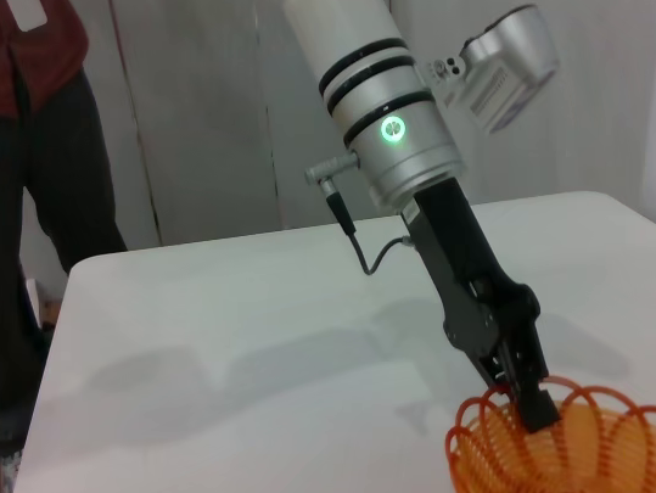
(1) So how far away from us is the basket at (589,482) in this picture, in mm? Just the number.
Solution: 407
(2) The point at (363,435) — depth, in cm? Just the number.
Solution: 49
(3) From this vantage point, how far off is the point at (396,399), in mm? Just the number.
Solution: 526
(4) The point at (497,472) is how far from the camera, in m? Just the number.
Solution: 0.41
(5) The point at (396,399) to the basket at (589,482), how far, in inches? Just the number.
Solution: 6
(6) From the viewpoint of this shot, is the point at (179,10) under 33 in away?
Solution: nope
